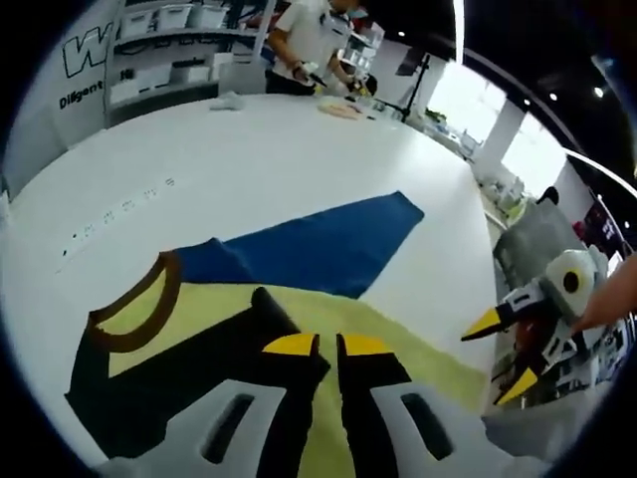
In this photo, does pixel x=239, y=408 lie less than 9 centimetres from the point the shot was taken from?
yes
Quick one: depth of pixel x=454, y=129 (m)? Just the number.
3.926
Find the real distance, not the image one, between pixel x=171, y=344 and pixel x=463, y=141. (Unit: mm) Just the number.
5809
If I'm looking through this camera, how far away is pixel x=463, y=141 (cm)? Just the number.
396.2
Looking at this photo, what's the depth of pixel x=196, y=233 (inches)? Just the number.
9.1
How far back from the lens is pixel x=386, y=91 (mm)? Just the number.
3812
